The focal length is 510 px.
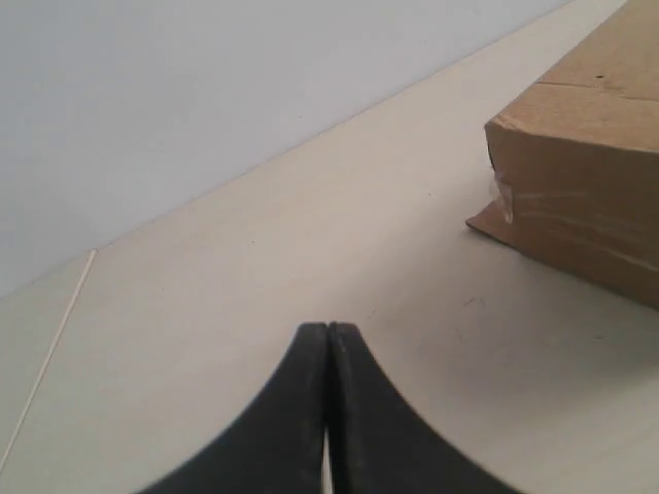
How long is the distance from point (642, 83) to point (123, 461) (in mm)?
399

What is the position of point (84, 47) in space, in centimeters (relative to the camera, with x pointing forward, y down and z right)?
(54.4, -18.7, -25.8)

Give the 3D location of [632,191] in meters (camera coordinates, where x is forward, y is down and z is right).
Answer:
(0.231, -0.015, 0.137)

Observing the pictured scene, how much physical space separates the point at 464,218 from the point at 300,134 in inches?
12.37

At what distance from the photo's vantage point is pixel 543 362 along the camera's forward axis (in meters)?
0.277

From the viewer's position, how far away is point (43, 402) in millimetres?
469

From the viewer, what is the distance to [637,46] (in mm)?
280

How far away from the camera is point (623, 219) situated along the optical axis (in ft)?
0.807

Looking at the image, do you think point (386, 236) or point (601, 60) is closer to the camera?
point (601, 60)

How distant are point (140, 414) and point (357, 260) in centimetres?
20.7

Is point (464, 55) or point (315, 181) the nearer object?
point (315, 181)

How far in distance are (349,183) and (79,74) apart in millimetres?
319

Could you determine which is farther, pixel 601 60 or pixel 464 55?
pixel 464 55

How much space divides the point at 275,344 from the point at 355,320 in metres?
0.067

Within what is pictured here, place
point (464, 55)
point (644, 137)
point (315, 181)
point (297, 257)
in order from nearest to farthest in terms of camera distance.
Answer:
point (644, 137)
point (297, 257)
point (315, 181)
point (464, 55)

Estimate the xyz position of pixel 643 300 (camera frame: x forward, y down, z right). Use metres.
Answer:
(0.272, 0.040, 0.168)

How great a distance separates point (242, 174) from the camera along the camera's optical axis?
669mm

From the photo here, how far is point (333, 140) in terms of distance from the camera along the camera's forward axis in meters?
0.626

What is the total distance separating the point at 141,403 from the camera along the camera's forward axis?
405mm

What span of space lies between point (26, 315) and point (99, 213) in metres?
0.153

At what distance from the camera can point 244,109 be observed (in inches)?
24.42

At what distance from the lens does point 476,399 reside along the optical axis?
0.911 ft

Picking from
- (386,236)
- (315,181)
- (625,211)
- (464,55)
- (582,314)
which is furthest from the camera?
(464,55)
